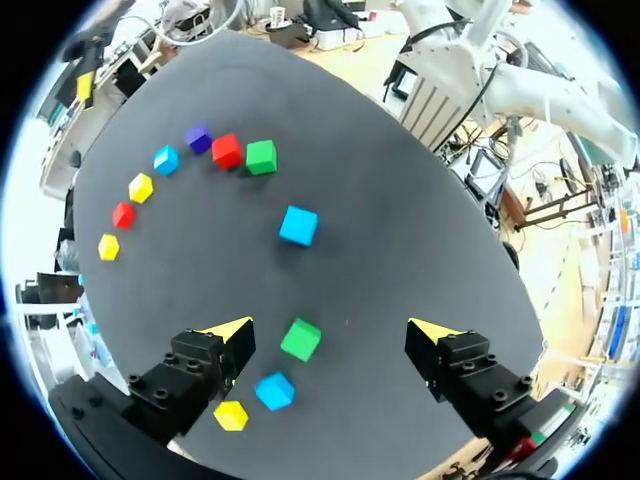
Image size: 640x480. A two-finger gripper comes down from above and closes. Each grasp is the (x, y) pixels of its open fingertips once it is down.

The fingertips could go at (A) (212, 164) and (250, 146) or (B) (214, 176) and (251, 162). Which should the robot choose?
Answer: A

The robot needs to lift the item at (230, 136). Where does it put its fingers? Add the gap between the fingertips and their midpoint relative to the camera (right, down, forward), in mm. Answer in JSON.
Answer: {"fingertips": [[213, 163], [249, 147]], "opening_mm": 54, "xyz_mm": [-130, -118, 238]}

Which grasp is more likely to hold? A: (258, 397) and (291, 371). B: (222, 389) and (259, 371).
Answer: A

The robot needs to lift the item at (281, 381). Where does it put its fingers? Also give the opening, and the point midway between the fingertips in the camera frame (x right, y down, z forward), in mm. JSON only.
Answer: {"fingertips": [[254, 395], [300, 375]], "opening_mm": 72, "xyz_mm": [-63, 167, 201]}

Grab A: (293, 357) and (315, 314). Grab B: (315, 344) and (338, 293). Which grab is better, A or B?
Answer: A

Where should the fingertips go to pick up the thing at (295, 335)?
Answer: [[281, 324], [323, 347]]

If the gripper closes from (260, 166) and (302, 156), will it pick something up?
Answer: No

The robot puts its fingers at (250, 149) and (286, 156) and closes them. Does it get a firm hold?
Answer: Yes

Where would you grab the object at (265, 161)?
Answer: [[244, 165], [285, 158]]

